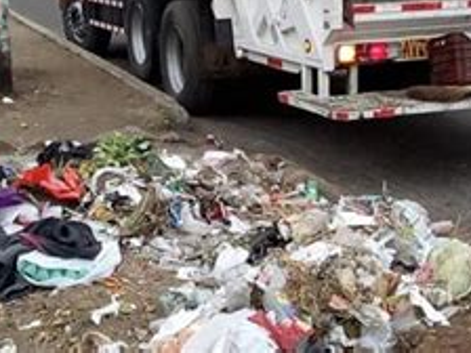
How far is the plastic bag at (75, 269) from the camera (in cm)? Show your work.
Edge pixels: (18, 275), (121, 257)
Physical size: about 39.2 cm
Size in the image = sqrt((121 - 18)^2 + (275 - 257)^2) = 105 px
Focal length: about 1140 px
Distance from the camera = focal length * physical size / size in the image = 1140 * 39.2 / 105 = 425.6 cm
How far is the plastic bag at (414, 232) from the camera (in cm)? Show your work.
Edge pixels: (406, 199), (419, 265)
Physical size: about 28.3 cm
Size in the image = sqrt((419 - 406)^2 + (265 - 199)^2) = 67 px
Distance from the camera = focal length * physical size / size in the image = 1140 * 28.3 / 67 = 481.5 cm
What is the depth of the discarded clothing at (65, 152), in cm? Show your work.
Edge pixels: (38, 152), (93, 152)
Physical size: about 29.1 cm
Size in the image = 93 - 38 = 55 px
Distance from the camera = focal length * physical size / size in the image = 1140 * 29.1 / 55 = 603.2 cm
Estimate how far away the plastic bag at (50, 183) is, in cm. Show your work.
Edge pixels: (15, 179), (86, 189)
Physical size: about 33.6 cm
Size in the image = sqrt((86 - 15)^2 + (189 - 179)^2) = 72 px
Distance from the camera = focal length * physical size / size in the image = 1140 * 33.6 / 72 = 532.0 cm
